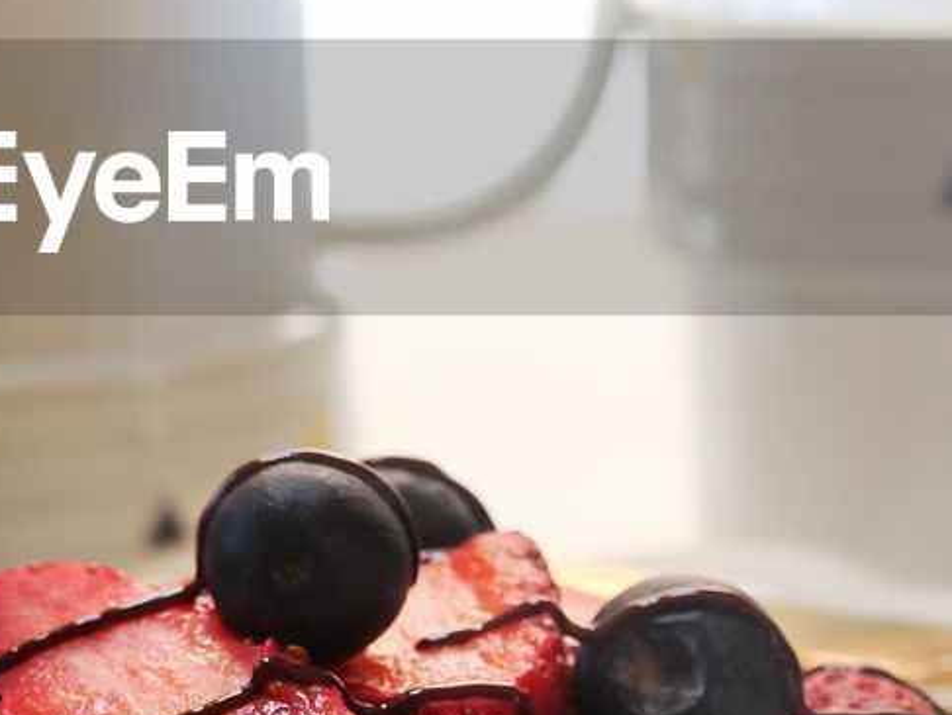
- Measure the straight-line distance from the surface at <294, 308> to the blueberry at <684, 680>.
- 14.6 centimeters
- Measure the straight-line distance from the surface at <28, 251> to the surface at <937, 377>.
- 10.0 centimeters
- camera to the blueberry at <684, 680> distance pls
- 42.3 centimeters
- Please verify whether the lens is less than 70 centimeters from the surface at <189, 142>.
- yes
